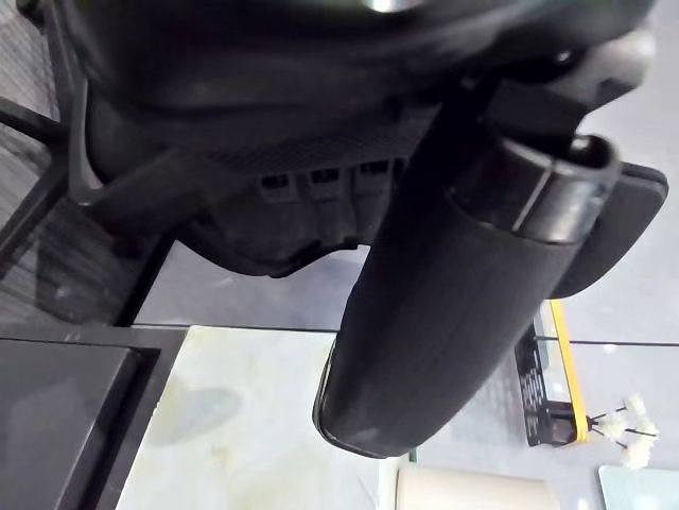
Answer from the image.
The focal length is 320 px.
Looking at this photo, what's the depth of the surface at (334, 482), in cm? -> Around 16.9cm
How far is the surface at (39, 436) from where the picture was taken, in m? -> Around 0.206m
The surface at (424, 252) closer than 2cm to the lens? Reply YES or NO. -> NO
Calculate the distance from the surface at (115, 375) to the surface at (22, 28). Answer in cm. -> Around 89.9cm
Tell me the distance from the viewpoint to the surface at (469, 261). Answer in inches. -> Around 1.9in
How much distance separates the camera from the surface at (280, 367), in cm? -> Around 21.1cm
